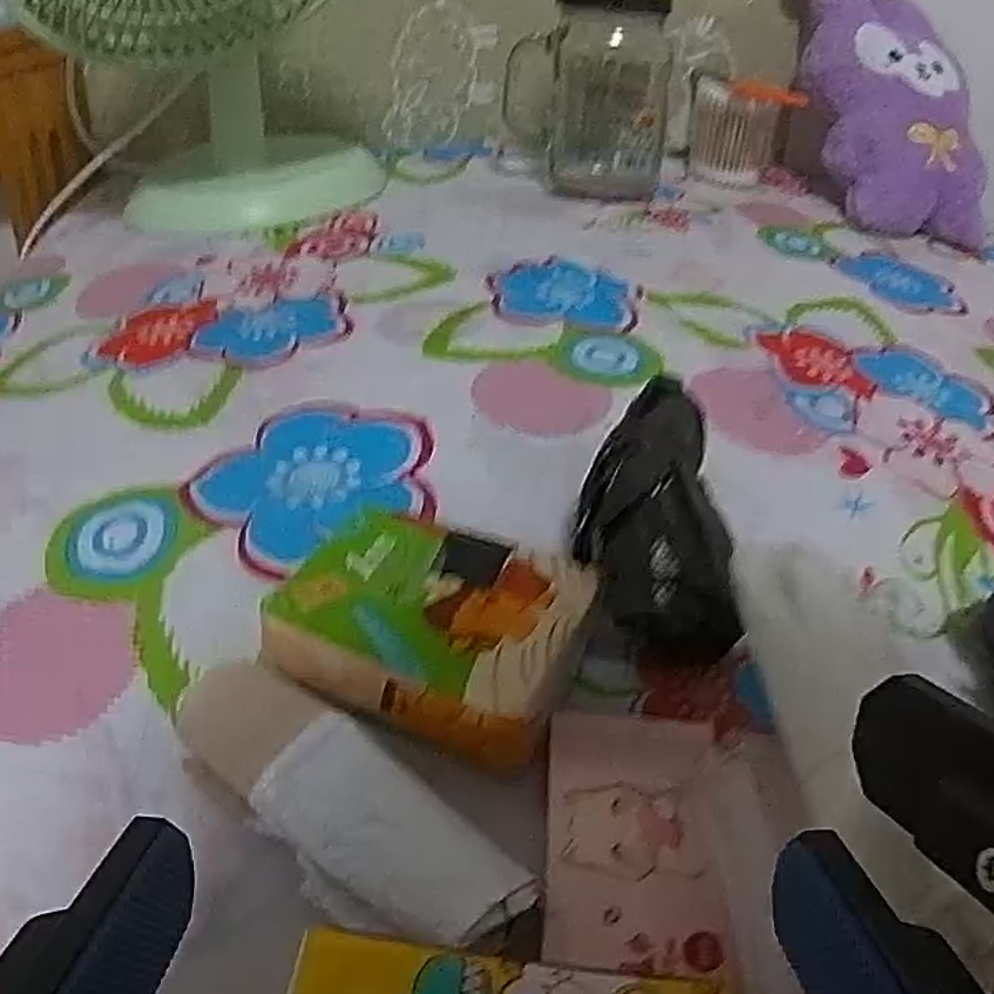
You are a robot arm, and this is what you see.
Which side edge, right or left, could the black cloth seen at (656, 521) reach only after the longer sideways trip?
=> left
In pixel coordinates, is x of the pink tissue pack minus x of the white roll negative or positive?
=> positive
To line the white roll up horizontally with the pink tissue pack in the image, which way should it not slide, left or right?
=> left
